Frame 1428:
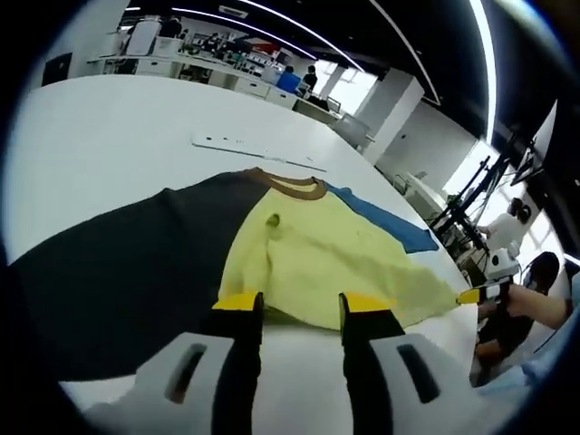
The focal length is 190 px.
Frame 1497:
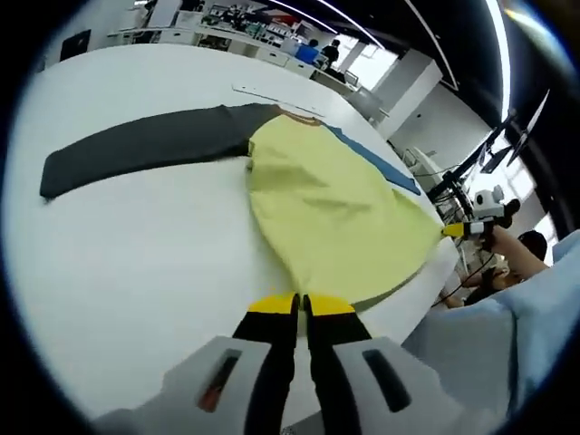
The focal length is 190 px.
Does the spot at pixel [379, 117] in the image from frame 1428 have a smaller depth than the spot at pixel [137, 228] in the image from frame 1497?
no
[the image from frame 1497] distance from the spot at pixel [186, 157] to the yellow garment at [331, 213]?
7.5in
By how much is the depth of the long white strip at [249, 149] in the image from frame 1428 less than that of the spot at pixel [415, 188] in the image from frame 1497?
11.2in
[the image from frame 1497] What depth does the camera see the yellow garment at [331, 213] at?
9.5in
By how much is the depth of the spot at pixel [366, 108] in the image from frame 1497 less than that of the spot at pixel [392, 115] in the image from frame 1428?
39.9in
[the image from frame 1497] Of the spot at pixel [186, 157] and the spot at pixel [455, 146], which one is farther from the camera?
the spot at pixel [455, 146]
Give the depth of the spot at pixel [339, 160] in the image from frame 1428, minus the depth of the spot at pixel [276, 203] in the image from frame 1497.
13.5in
